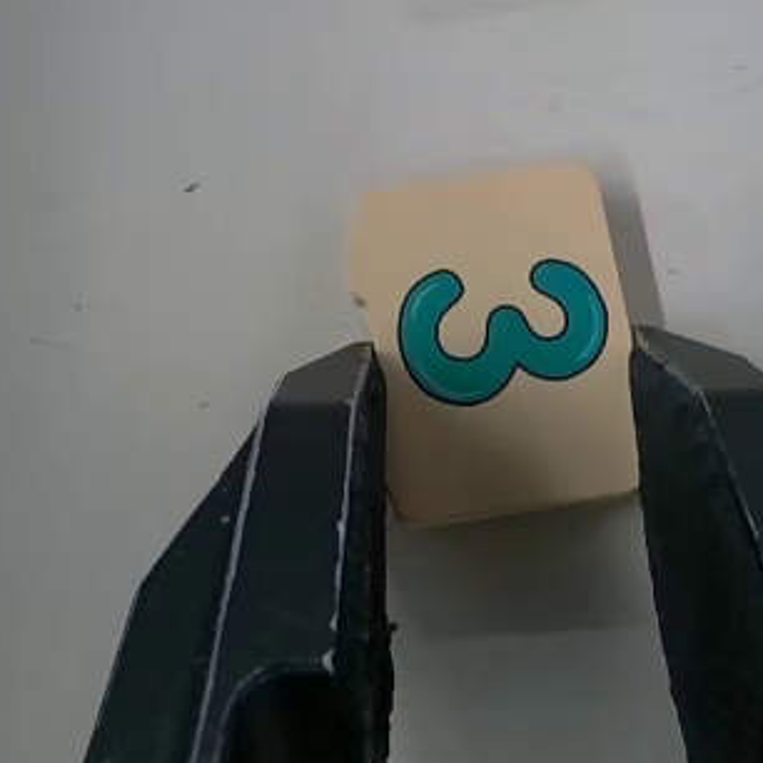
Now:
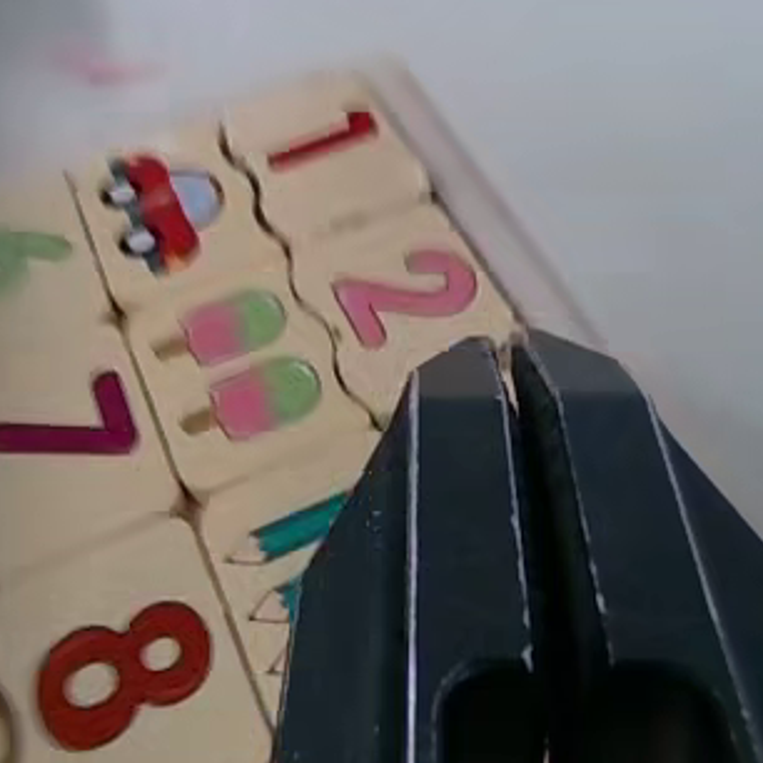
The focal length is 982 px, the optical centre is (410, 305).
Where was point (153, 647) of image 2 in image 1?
out of view
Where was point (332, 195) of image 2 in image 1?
out of view
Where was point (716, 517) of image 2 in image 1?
on the gripper
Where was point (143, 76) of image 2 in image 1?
out of view
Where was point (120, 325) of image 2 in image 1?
out of view
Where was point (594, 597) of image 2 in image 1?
on the gripper
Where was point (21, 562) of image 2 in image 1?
out of view
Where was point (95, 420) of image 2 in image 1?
out of view
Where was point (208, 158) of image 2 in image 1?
out of view
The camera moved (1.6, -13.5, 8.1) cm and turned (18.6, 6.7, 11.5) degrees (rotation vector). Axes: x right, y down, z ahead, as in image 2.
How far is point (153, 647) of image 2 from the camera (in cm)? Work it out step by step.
Same point in image 1: out of view, so can't triangulate
Depth by eye ≈ 11.8 cm
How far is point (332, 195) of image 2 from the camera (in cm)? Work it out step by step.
Same point in image 1: out of view, so can't triangulate
Depth by eye ≈ 16.6 cm
